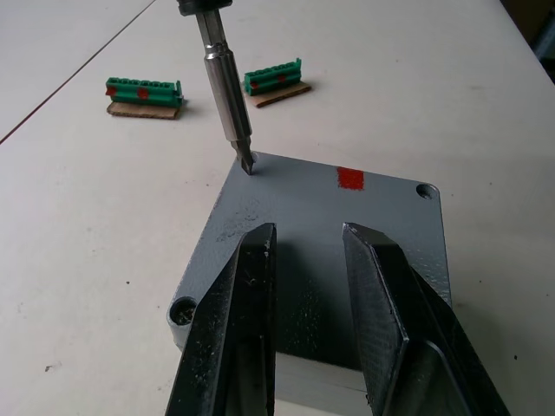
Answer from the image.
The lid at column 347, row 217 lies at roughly 11.1 cm from the camera.
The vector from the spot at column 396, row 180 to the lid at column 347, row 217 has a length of 2.8 cm.
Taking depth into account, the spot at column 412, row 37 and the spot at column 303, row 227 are 30.6 cm apart.
